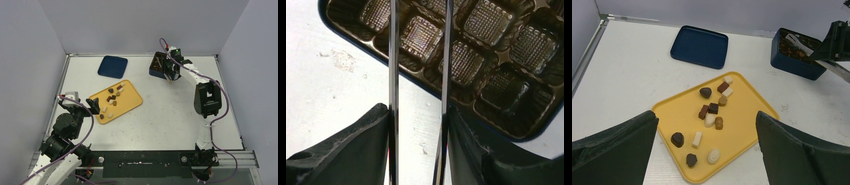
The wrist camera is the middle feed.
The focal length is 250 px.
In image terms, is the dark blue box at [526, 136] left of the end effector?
no
